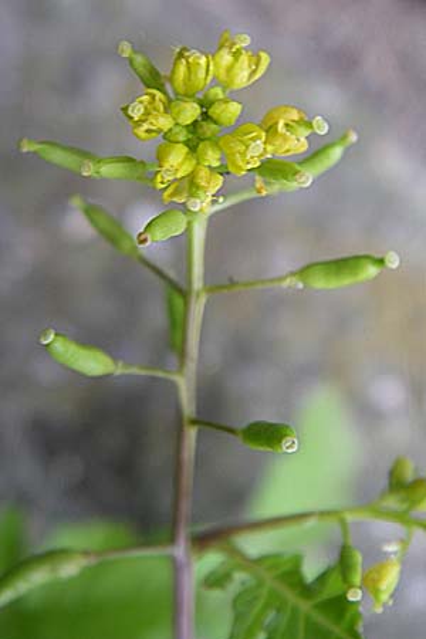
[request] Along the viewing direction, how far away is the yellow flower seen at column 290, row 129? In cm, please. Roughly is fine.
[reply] 10
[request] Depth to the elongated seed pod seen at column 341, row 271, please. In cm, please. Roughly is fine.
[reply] 10
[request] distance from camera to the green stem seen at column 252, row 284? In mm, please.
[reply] 105
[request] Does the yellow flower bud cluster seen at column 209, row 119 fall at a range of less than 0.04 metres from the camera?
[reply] no
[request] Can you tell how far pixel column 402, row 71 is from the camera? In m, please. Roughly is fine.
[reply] 0.14
